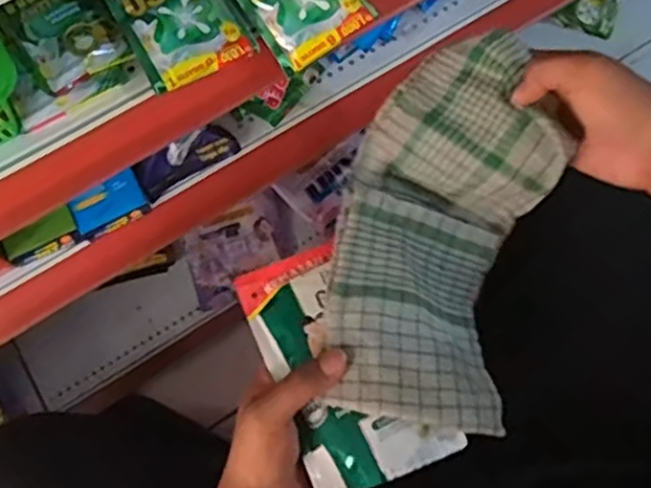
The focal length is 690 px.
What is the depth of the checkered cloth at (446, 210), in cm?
50.0
